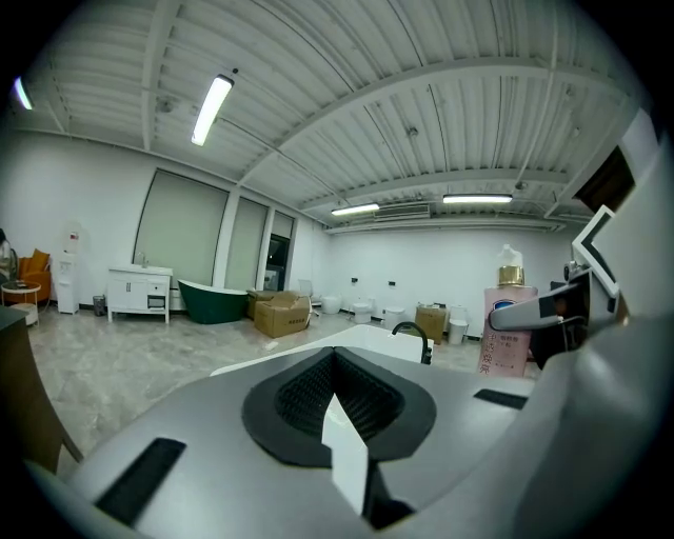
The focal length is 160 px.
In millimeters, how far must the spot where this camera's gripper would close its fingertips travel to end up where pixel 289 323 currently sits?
2492

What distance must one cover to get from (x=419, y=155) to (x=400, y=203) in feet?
3.909

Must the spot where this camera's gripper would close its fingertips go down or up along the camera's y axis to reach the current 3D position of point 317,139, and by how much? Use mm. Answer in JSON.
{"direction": "up", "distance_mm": 1870}

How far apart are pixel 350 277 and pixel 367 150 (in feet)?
10.985

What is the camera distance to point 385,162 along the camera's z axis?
2.081 metres

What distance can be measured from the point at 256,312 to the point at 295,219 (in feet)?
9.090

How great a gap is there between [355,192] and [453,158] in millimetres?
1804

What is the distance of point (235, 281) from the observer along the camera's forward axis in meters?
3.125

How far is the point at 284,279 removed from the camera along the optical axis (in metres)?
4.183

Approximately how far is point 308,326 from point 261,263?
5.910 feet

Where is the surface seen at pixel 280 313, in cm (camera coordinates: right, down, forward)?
(-75.1, 59.0, 224.0)

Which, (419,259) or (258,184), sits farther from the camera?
(419,259)

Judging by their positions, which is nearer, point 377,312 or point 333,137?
point 333,137

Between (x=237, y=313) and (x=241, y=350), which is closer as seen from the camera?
(x=241, y=350)

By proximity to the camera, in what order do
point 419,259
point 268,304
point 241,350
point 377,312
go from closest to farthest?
point 241,350
point 268,304
point 419,259
point 377,312

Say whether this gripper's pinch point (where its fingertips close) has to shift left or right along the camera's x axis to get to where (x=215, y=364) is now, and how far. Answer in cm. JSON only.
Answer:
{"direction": "left", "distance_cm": 117.4}

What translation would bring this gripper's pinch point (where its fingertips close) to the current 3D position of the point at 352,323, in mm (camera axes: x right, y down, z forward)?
(467, 1128, 3475)

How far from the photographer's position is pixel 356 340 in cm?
141.8

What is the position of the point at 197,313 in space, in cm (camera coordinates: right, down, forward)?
(-210.8, 63.0, 202.3)

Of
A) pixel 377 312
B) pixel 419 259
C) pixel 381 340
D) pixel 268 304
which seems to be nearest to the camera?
pixel 381 340

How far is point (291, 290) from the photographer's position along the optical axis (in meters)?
4.107

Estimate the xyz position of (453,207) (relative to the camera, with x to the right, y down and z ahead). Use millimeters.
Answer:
(2737, -1474, 2924)

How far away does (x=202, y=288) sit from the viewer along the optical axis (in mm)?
2204

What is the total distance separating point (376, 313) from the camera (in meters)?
4.061

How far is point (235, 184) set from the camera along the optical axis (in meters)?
2.784

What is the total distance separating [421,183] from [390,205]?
0.931 meters

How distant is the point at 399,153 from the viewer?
5.984ft
